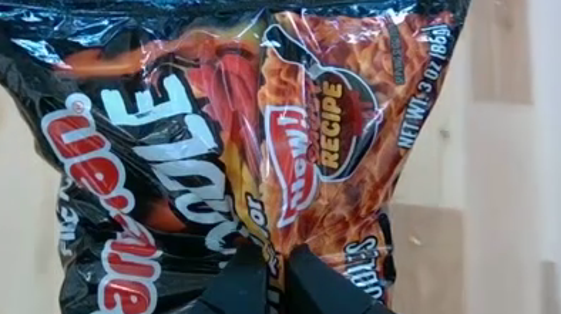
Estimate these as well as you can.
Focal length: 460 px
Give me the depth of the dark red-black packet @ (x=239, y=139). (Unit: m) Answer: 0.101 metres
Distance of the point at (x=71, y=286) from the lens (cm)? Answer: 11.5 centimetres
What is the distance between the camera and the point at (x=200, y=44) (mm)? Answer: 104 millimetres
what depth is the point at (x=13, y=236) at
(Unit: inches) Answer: 11.0 inches
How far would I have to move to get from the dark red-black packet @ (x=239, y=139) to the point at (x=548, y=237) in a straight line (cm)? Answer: 25.7 centimetres
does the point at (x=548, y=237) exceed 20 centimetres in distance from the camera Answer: yes
